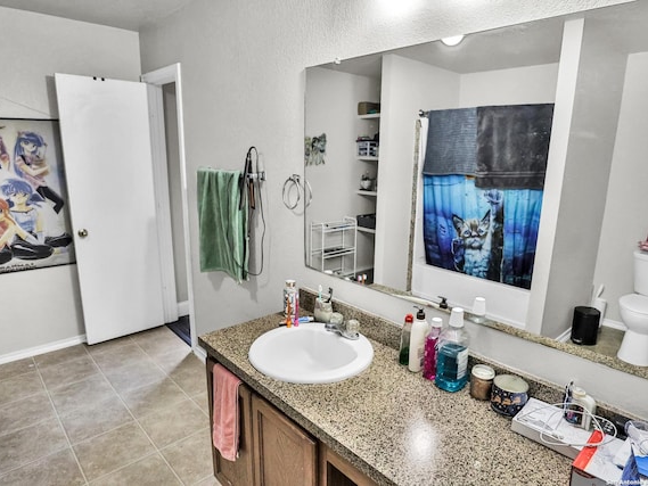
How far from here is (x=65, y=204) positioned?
3.12 m

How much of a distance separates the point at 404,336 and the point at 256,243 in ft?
3.76

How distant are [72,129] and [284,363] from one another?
7.94ft

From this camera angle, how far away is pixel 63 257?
316 cm

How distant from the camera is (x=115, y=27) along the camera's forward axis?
10.3ft

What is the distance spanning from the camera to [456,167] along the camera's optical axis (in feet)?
4.41

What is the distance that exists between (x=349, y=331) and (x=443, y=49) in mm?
1068

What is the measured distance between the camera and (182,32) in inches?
105

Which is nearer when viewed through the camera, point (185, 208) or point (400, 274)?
point (400, 274)

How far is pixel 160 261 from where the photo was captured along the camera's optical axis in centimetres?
350

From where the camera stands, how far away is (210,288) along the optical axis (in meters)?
2.82

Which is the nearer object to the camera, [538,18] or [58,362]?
[538,18]

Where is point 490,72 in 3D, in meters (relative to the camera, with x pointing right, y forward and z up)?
(0.51, 1.22, 0.52)

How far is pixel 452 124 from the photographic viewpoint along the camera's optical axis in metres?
1.33

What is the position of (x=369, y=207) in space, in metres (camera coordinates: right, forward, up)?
(0.19, 1.65, 0.14)

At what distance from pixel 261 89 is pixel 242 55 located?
0.82 feet

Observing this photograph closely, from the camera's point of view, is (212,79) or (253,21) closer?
(253,21)

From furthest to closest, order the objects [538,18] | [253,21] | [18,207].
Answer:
[18,207] > [253,21] > [538,18]

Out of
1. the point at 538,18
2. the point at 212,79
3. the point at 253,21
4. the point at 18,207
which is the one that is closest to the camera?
the point at 538,18

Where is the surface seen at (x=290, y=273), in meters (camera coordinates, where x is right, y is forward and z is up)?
(-0.17, 2.08, -0.16)

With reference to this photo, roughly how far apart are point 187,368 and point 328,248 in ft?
5.74

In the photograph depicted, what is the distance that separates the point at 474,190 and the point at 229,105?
1.59 metres

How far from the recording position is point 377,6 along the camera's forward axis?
1.47m
